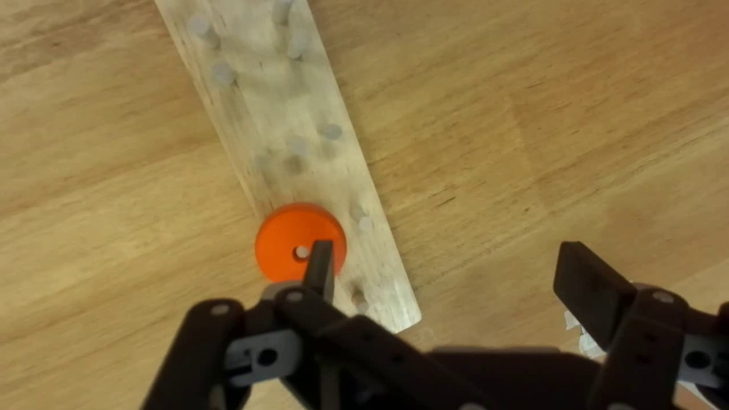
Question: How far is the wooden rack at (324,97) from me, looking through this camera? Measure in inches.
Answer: 7.0 in.

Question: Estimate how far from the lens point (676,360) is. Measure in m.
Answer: Close to 0.085 m.

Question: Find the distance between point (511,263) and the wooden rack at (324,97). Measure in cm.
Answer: About 13.7 cm apart.

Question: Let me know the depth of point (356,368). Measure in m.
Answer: Looks like 0.085 m.

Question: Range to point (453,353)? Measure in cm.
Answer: Maybe 9.6 cm.

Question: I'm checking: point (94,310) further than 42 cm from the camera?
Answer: no

